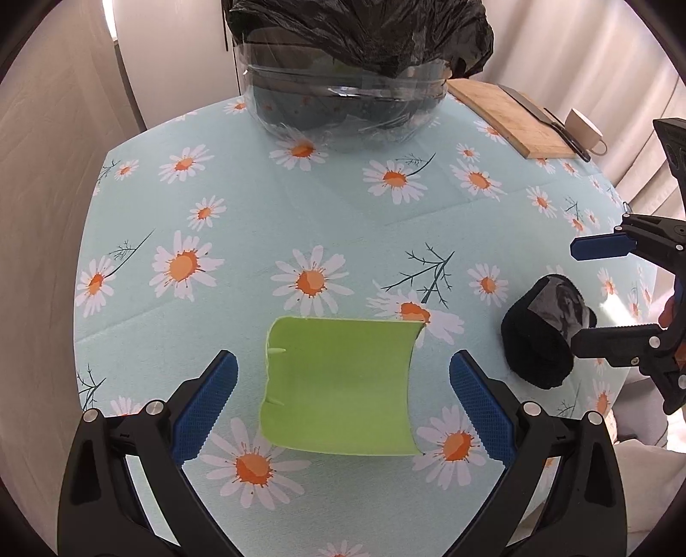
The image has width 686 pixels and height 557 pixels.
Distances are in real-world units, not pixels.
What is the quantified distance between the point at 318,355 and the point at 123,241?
0.216 metres

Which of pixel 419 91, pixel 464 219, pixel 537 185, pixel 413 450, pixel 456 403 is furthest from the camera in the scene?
pixel 537 185

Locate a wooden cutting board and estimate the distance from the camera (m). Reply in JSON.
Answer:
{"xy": [515, 118], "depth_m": 0.340}

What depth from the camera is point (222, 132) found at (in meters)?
0.262

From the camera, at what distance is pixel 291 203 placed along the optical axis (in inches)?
8.46

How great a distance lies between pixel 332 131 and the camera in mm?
229

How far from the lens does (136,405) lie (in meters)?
0.130

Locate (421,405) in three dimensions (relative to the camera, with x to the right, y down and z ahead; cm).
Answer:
(5.1, 8.3, 15.2)

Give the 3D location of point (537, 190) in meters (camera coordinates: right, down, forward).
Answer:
(0.261, -0.119, 0.269)

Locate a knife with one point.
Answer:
(545, 118)

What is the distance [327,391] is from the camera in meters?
0.133

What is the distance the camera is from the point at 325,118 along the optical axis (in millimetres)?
210

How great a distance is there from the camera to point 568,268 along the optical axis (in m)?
0.216

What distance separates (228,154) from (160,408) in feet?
0.843

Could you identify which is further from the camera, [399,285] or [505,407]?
[399,285]

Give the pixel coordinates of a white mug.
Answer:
(584,131)

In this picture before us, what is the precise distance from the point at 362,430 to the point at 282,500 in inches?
2.96

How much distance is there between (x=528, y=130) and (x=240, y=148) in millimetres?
465

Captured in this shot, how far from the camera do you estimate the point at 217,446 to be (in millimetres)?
129

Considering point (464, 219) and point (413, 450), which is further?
point (464, 219)
